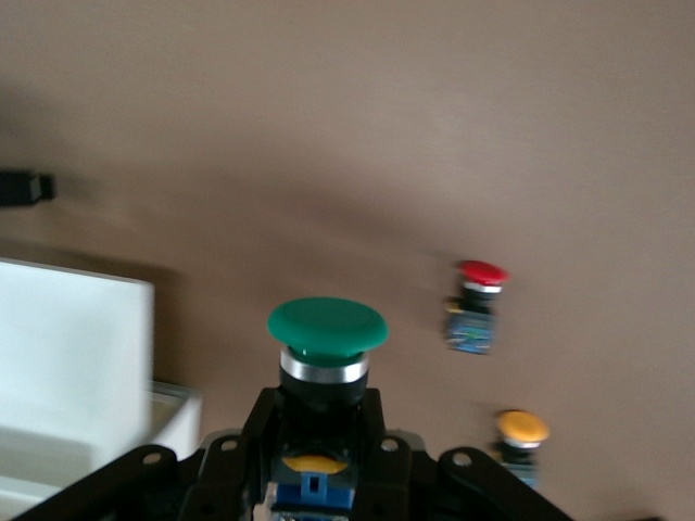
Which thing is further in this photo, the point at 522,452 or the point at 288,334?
the point at 522,452

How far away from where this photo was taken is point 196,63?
0.366 m

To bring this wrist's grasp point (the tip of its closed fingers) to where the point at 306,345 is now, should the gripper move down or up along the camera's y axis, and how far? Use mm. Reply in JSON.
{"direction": "up", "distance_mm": 34}

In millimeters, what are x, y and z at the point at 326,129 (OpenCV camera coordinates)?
(-21, -117, 369)

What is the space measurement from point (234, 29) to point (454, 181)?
0.230 metres

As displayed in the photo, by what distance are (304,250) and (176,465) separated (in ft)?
0.959

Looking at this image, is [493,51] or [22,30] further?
[22,30]

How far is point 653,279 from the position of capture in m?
0.375

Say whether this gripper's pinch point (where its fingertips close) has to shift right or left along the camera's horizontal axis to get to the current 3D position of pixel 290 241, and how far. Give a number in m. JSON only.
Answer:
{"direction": "left", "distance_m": 0.045}

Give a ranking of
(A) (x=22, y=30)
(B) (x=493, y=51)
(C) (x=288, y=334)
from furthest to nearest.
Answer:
(A) (x=22, y=30) → (B) (x=493, y=51) → (C) (x=288, y=334)

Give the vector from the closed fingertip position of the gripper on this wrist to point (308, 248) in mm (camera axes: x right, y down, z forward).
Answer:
(-28, -73, 233)

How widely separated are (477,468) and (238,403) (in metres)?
0.383

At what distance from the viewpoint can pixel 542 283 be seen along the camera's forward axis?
38.5 cm

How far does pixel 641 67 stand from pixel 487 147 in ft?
0.435

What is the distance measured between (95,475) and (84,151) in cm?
38.0

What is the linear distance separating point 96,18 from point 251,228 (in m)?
0.225

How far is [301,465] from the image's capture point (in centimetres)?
12.7

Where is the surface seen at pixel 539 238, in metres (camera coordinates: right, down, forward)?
(0.169, -0.021, 0.375)

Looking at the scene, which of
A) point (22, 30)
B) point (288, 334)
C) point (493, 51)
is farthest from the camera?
point (22, 30)

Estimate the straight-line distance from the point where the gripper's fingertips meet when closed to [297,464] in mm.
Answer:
37

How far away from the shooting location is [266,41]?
1.169ft

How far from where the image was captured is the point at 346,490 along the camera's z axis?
133 millimetres

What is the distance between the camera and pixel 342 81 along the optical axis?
1.177ft

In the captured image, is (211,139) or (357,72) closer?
(357,72)

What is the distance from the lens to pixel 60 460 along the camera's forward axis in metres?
0.367

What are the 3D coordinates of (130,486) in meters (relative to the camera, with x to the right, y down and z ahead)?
(-0.052, 0.054, 0.099)

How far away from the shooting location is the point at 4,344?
36.1 cm
